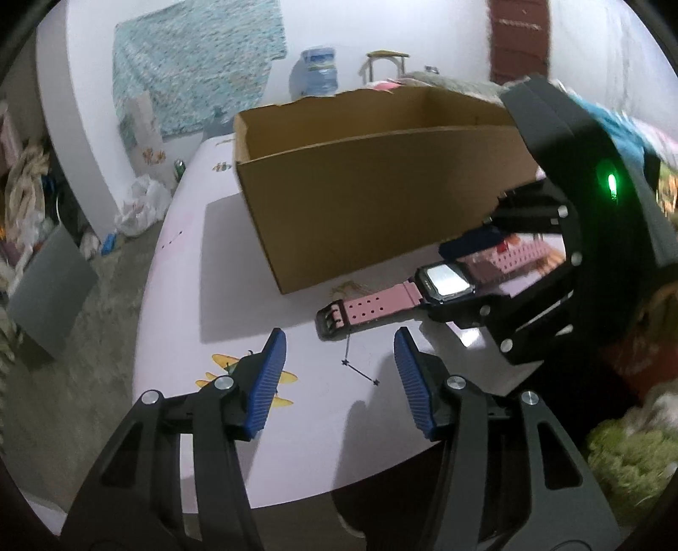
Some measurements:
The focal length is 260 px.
Input: Is the camera more than 54 centimeters away from the spot at (135, 279)?
Output: yes
Input: depth of the spot at (253, 195)
A rough figure will do. Tell me briefly.
Output: About 14 centimeters.
Input: The spot at (274, 78) — depth? A rough figure will do. Tell me briefly.
Output: 153 centimeters, roughly.
Input: Measure how much further back the spot at (251, 329) is relative to the spot at (214, 398). A rough figure will do. Tell me briefly.
Output: Approximately 12 centimeters.
Input: 33 centimeters — is the spot at (281, 252) closer than that to the camera?
Output: yes
